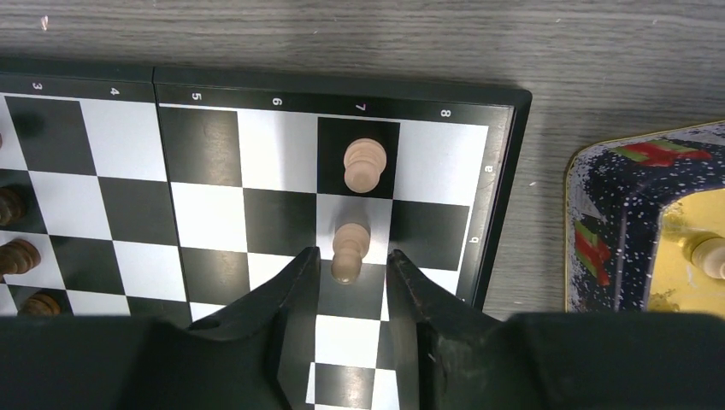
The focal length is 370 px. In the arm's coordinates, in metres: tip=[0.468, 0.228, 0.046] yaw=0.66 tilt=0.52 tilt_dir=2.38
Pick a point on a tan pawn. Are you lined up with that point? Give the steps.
Tan pawn: at (349, 249)
Going straight down, the gripper lands at: (350, 254)
Offset right in the image: about 0.000 m
Offset up in the image: about 0.005 m
Image right, in the arm's axes = (cos(yaw), sin(yaw)) = (cos(0.66), sin(0.66)) = (0.790, 0.613)
Image up, in the arm's axes = (-sin(yaw), cos(yaw)) = (-0.613, 0.790)
Move = offset right * image right + offset up * image up = 0.000 * (0.790, 0.613) + 0.005 * (-0.613, 0.790) = (-0.003, 0.004) m
Target = tip + move = (0.468, 0.228) + (-0.003, 0.004) = (0.465, 0.232) m
Length of the move = sqrt((-0.003)^2 + 0.004^2) = 0.005 m
Lined up (within 0.02 m)? 0.005 < 0.02, so yes
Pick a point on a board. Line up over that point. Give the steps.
Board: at (505, 171)
Going straight down, the gripper lands at: (350, 254)
Offset right in the image: about 0.060 m
Offset up in the image: about 0.033 m
Image right, in the arm's axes = (cos(yaw), sin(yaw)) = (cos(0.66), sin(0.66)) = (0.790, 0.613)
Image up, in the arm's axes = (-sin(yaw), cos(yaw)) = (-0.613, 0.790)
Move = offset right * image right + offset up * image up = 0.060 * (0.790, 0.613) + 0.033 * (-0.613, 0.790) = (0.027, 0.063) m
Target = tip + move = (0.468, 0.228) + (0.027, 0.063) = (0.495, 0.291) m
Length of the move = sqrt(0.027^2 + 0.063^2) = 0.069 m
Already lined up (within 0.02 m)? 0.069 >= 0.02, so no
